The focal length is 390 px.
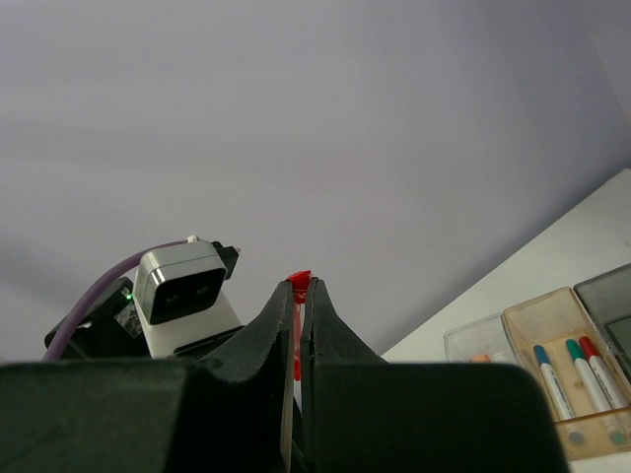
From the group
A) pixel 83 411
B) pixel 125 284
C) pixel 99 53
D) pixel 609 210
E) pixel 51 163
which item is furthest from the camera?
pixel 609 210

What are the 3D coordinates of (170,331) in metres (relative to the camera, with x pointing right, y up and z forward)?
(-0.085, -0.053, 0.224)

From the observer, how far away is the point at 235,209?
0.594 m

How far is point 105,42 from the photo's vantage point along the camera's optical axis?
50.0 cm

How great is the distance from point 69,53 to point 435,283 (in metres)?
0.639

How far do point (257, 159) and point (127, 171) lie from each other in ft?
0.611

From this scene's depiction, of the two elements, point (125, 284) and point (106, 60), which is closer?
point (125, 284)

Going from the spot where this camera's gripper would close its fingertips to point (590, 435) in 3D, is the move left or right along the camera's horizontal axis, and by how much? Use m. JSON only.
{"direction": "right", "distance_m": 0.250}

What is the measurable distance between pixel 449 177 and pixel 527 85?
0.180m

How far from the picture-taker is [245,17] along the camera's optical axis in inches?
20.19

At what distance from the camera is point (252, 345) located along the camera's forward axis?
3.41 inches

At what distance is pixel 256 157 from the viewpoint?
57.4 cm

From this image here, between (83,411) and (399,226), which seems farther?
(399,226)

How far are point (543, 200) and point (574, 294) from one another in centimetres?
27.3

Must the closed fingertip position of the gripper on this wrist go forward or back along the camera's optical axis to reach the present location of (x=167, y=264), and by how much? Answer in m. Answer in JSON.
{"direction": "forward", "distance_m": 0.055}

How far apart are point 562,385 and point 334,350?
0.457 metres

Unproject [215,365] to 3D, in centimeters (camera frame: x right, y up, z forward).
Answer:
(-1.9, -2.3, 7.1)

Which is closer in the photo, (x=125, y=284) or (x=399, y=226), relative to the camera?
(x=125, y=284)

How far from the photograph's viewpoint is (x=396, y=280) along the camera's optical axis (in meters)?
0.666

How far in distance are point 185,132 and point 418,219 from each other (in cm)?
38.0

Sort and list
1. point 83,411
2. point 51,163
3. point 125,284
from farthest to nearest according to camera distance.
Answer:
point 51,163, point 125,284, point 83,411

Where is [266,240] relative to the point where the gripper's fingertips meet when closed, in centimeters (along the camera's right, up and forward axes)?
(-7.5, 1.6, 46.8)

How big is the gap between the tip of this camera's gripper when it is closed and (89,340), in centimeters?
17.7

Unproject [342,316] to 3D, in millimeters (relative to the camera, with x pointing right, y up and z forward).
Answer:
(43, -134, 676)

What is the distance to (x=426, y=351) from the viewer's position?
0.607m

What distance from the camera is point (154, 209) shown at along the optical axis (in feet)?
1.892

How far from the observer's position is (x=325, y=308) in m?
0.112
